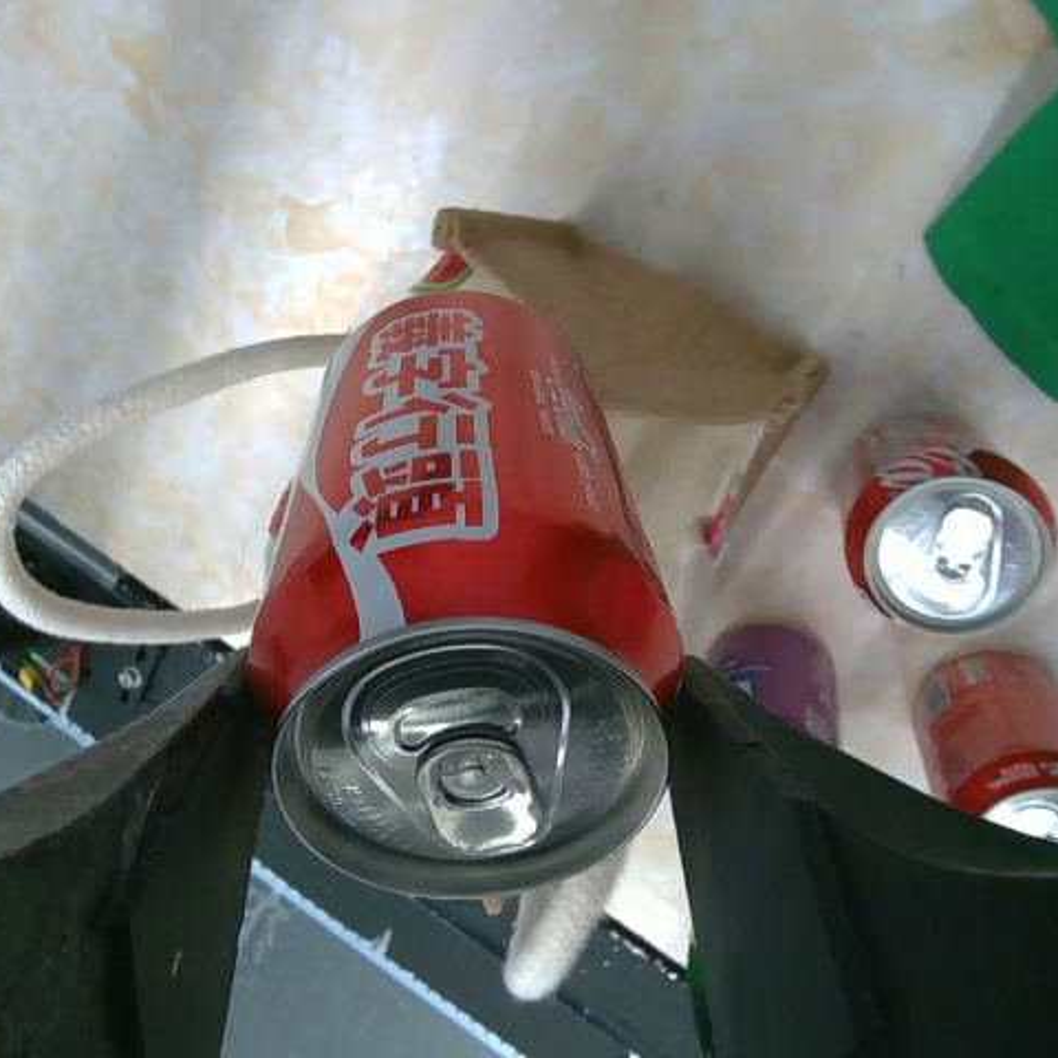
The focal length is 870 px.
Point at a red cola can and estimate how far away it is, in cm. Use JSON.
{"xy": [468, 644], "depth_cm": 10.3}
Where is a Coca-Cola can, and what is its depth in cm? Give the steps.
Location: (948, 530)
Opposite edges: (875, 602), (997, 454)
Size in the image = sqrt((997 - 875)**2 + (602 - 454)**2) = 192 px
Real size ~ 6.0 cm
Distance = focal length * real size / size in the image = 870 * 6.0 / 192 = 27.2 cm
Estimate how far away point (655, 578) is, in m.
0.12
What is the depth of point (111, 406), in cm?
22.2
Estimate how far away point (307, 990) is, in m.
0.57
